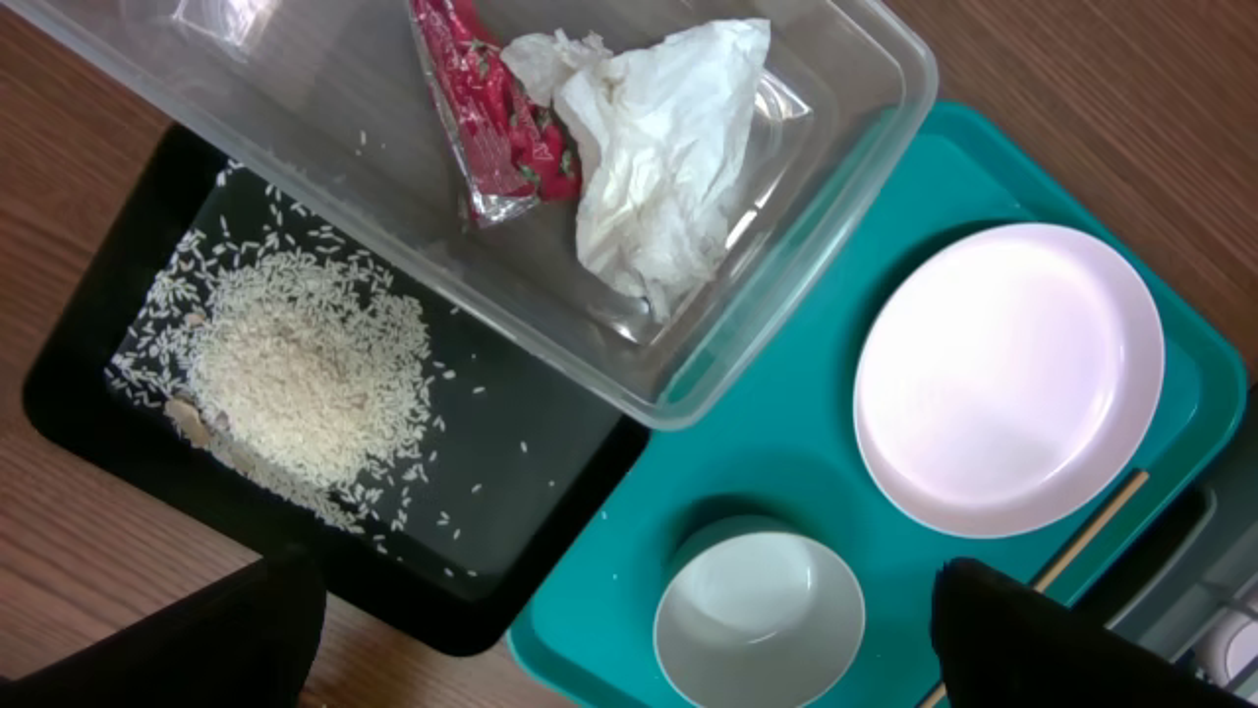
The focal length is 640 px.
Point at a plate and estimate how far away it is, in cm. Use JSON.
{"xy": [1011, 364], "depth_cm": 38.2}
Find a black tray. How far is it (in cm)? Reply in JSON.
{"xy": [457, 618], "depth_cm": 38.5}
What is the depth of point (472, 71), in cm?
29.4
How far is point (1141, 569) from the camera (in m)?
0.401
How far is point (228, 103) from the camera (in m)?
0.304
